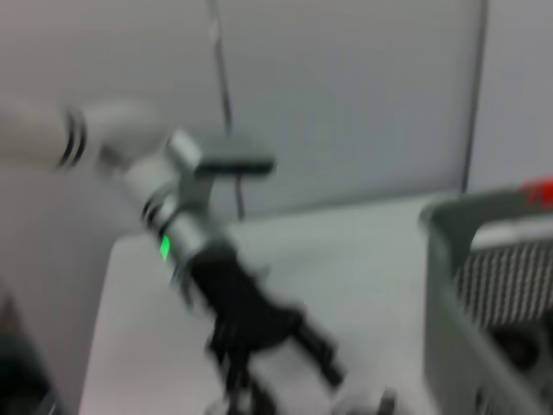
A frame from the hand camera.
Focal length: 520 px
Q1. Let me know the depth of point (467, 54). Use cm. No need to be exact.
A1. 77

Q2. If I'm looking through this camera, how far away is point (383, 360) (cm)? No need to be exact.
A2. 56

Q3. Find the distance between point (433, 241) and the camera. Use cm. No need to be exact.
A3. 42

Q4. How far from the camera would you say point (247, 233) is (cm)? No need to be exact.
A4. 81

Q5. Measure the straight-line distance from point (383, 360) to point (433, 241). Use cm. No need to be exact.
A5. 19

Q6. Does point (280, 54) or point (201, 194) sit farther from the camera?
A6. point (280, 54)

Q7. What's the straight distance from point (479, 320) over to point (247, 233) (cm)? No need to be exact.
A7. 38

Q8. Range to point (479, 320) (cm)? No need to be exact.
A8. 54

